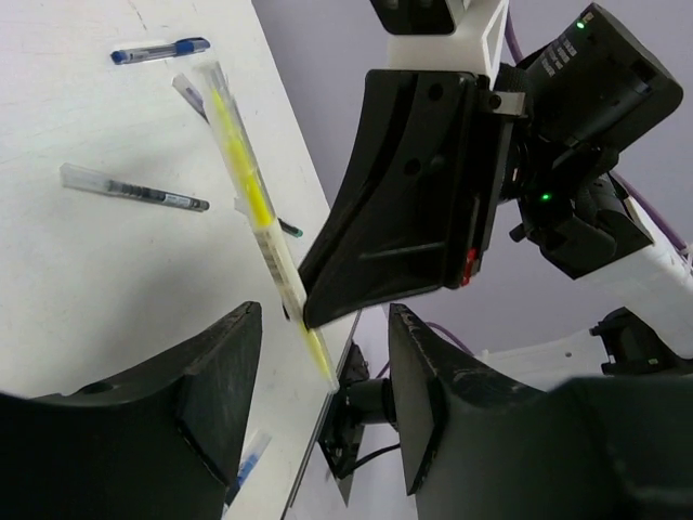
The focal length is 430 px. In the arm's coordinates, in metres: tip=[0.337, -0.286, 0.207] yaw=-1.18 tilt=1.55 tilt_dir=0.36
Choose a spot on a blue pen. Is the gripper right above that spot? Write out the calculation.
Blue pen: at (188, 46)
Where the gripper would land: left of the image
Offset right in the image ~ 0.010 m
Offset up in the image ~ 0.355 m
Image right, in the arm's axes = (cos(yaw), sin(yaw)) = (cos(-1.18), sin(-1.18)) = (0.381, -0.925)
Image up, in the arm's axes = (-sin(yaw), cos(yaw)) = (0.925, 0.381)
Move = offset right * image right + offset up * image up = 0.010 * (0.381, -0.925) + 0.355 * (0.925, 0.381) = (0.332, 0.126) m
Goal = tip + move = (0.337, -0.286) + (0.332, 0.126) = (0.669, -0.160) m
Distance to move = sqrt(0.332**2 + 0.126**2) = 0.355 m
Lined up (within 0.02 m)? 0.355 >= 0.02, so no
